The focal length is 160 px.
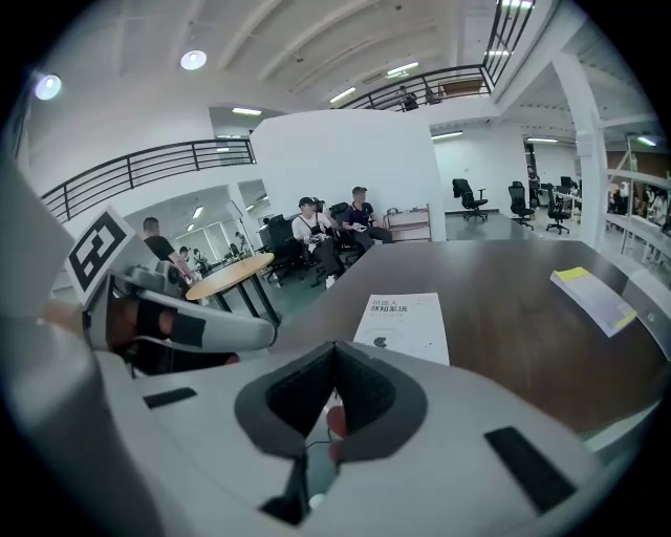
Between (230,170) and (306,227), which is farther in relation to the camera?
(230,170)

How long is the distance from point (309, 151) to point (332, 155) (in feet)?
1.909

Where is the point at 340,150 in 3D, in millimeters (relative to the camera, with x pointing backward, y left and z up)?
(-2542, -119, 2099)

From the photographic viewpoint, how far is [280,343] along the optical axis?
1.295 ft

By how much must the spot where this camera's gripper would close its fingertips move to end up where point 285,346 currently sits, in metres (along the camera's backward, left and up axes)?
(-0.273, 0.119, -0.162)

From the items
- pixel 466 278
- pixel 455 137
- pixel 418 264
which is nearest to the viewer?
pixel 466 278

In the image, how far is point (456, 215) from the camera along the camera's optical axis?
398.3 centimetres

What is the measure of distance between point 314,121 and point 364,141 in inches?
47.66

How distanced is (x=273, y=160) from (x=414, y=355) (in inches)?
179.23

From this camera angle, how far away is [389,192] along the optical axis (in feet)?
7.984

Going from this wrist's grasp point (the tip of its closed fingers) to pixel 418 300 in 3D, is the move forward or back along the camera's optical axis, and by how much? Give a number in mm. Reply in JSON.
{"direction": "forward", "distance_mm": 298}

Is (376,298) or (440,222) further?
(440,222)

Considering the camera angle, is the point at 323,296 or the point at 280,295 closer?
the point at 323,296

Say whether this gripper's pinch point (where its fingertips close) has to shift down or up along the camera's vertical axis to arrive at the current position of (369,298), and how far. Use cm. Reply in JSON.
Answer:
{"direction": "down", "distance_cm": 5.1}

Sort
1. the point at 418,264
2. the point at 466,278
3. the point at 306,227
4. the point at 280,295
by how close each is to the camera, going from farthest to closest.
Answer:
the point at 280,295 → the point at 306,227 → the point at 418,264 → the point at 466,278

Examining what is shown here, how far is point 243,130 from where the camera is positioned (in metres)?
4.502

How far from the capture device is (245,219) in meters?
3.506

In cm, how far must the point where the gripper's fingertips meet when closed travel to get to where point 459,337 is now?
32.6

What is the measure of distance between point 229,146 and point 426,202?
4919mm

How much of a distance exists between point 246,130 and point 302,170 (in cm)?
441.0

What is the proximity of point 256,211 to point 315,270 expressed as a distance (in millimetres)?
5552

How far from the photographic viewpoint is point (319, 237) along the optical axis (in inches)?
83.25

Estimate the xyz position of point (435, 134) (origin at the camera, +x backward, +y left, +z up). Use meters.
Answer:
(-3.148, -2.781, 3.553)

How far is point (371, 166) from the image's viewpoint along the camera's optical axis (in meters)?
2.402

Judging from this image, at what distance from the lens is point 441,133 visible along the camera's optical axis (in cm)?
305.2

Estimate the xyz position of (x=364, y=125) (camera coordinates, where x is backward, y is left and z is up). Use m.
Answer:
(-2.147, -0.518, 2.362)

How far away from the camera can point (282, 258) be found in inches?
105.91
